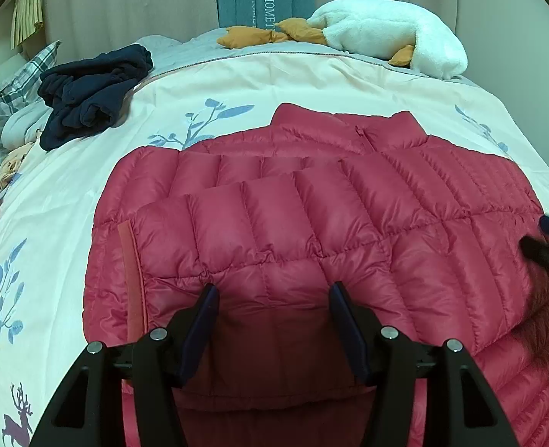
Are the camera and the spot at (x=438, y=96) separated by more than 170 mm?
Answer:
Yes
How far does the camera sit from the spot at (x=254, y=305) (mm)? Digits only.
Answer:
109
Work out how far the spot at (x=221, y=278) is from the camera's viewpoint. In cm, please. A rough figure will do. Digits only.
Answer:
11
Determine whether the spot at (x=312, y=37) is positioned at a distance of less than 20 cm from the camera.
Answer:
No
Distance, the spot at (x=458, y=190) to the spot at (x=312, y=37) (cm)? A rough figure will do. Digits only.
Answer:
60
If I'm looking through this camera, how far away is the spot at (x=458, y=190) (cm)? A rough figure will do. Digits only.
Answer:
14
